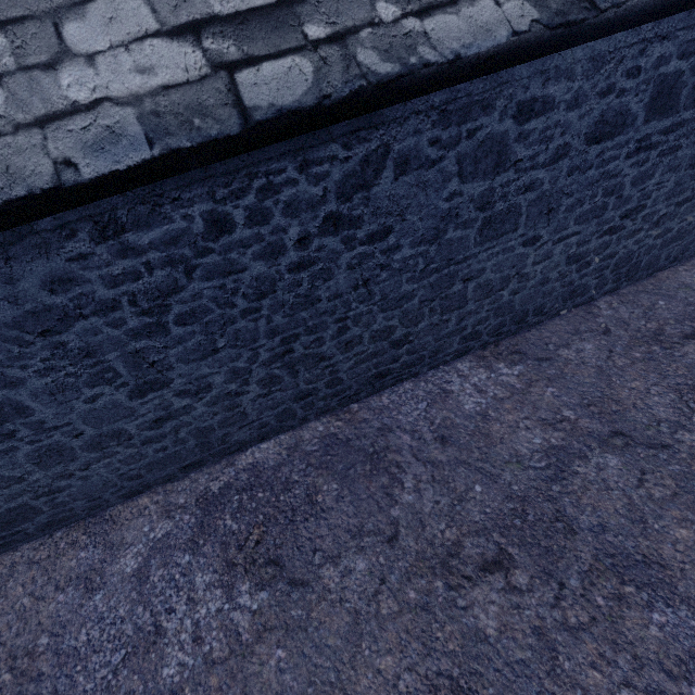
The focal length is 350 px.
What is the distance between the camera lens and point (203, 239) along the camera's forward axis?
7.91 ft

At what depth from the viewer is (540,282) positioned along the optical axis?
3.86m

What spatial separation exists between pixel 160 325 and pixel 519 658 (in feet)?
11.1

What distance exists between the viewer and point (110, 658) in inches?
106

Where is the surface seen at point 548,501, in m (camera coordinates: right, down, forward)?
(1.66, 1.27, 2.86)

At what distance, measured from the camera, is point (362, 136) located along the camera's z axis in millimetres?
2365

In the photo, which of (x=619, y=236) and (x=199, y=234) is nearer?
(x=199, y=234)

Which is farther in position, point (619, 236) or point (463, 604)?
point (619, 236)

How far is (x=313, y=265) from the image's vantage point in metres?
2.81

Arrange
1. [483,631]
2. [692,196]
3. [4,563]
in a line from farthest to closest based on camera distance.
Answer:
[692,196] → [4,563] → [483,631]

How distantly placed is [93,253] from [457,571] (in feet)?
11.2

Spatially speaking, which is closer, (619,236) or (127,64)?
(127,64)

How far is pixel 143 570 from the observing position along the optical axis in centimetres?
313

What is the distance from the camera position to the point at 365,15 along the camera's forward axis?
6.87 ft

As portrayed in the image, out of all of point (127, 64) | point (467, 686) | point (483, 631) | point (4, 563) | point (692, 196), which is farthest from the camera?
point (692, 196)

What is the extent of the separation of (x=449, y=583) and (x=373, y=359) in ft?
6.65

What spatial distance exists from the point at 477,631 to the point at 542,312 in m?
3.32

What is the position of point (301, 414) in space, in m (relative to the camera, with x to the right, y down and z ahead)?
(-0.51, 0.73, 3.82)

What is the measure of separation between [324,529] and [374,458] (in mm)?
788

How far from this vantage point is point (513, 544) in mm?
2695

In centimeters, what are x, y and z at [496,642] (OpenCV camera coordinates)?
(100, 197, 232)

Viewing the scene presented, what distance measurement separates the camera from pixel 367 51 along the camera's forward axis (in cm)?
205

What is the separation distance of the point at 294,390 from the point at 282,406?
9.5 inches
